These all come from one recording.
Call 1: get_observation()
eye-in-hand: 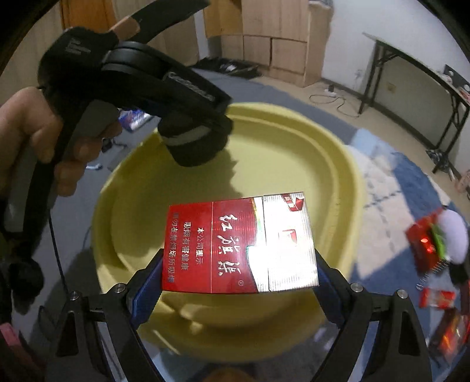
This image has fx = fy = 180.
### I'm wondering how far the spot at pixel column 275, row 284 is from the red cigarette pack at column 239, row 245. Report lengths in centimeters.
Approximately 2.8 cm

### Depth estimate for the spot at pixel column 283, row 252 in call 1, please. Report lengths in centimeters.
Approximately 8.8 cm

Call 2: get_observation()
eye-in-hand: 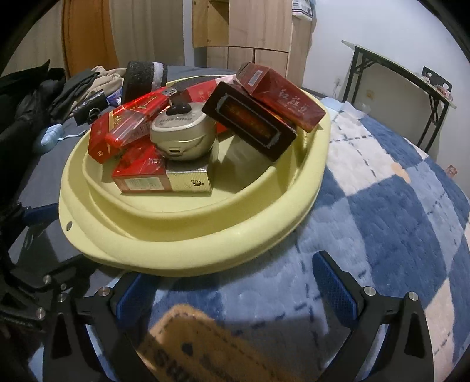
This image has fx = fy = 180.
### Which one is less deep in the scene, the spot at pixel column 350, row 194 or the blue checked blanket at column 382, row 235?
The blue checked blanket at column 382, row 235

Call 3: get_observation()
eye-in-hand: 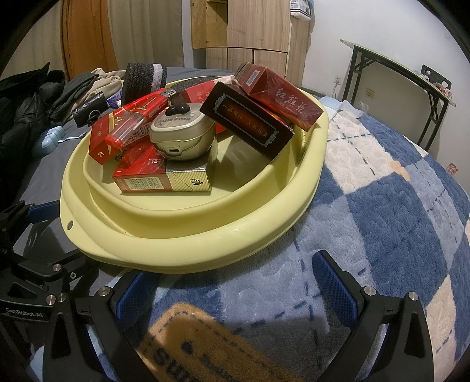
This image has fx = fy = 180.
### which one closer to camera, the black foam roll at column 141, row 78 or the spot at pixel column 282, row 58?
The black foam roll at column 141, row 78

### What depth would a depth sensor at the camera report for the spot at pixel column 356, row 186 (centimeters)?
Approximately 14.9 cm

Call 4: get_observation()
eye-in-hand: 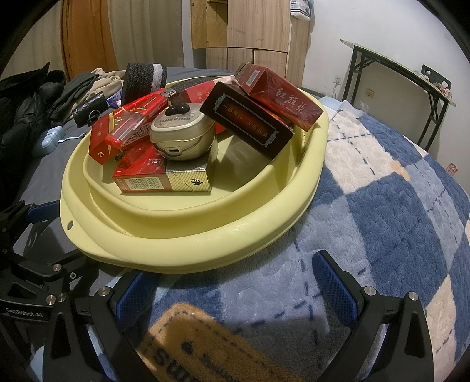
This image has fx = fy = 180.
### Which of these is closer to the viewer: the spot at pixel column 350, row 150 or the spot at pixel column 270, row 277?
The spot at pixel column 270, row 277

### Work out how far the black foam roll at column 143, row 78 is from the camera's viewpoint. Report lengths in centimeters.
Approximately 15.2 cm

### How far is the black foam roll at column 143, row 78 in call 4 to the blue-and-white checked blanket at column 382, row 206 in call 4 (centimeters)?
Approximately 29.0 cm

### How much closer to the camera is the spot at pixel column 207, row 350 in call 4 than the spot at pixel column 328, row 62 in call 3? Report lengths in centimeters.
110.3 cm

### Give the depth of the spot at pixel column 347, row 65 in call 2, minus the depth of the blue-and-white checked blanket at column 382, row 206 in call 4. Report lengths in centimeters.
95.3 cm

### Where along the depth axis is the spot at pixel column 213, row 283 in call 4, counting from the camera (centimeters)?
Approximately 11.3 cm

